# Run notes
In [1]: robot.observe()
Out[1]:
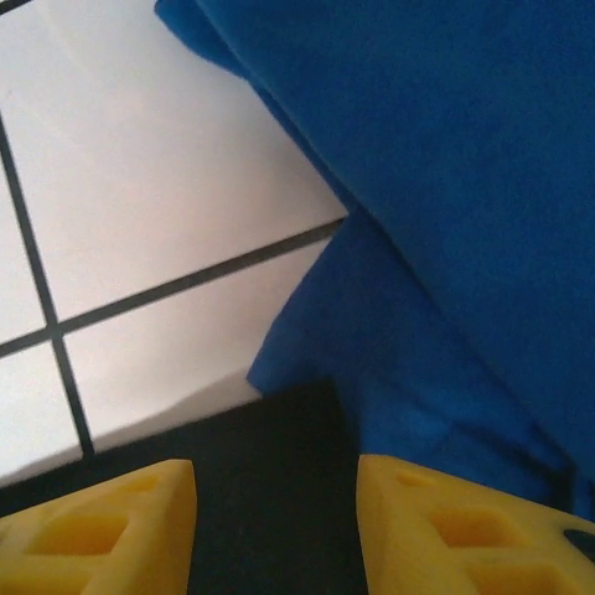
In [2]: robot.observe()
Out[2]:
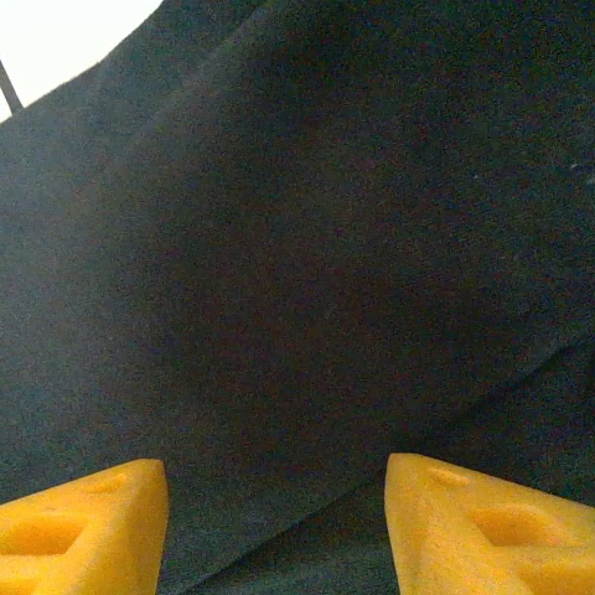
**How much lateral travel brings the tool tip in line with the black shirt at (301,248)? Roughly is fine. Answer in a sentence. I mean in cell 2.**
Measured left/right from the fingertips, the black shirt at (301,248) sits 6 millimeters to the right.

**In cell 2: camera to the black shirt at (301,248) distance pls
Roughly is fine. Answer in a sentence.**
Measured from the camera, the black shirt at (301,248) is 100 millimeters away.

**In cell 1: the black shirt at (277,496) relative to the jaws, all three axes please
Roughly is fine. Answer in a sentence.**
To land the fingertips on the black shirt at (277,496), translate the gripper 1 millimeter to the right, 19 millimeters down and 14 millimeters forward.

